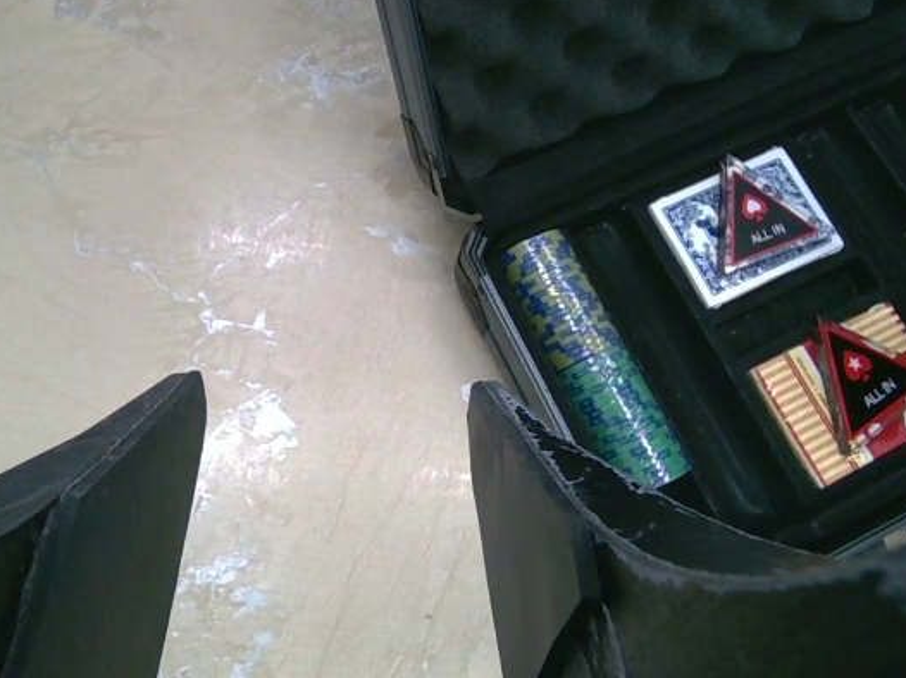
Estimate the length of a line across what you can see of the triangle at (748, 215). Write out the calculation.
Real size ≈ 4.5 cm
Edges: (720, 215), (800, 215)
Size in the image = 800 − 720 = 80 px
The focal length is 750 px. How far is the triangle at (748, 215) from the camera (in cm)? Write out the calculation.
Distance from the camera = focal length × real size ÷ size in the image = 750 × 4.5 ÷ 80 = 42.2 cm
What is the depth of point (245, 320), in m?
0.409
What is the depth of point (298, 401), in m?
0.396
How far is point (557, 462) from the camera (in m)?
0.098
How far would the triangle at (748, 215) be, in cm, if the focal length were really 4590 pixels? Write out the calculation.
Distance from the camera = focal length × real size ÷ size in the image = 4590 × 4.5 ÷ 80 = 258.2 cm
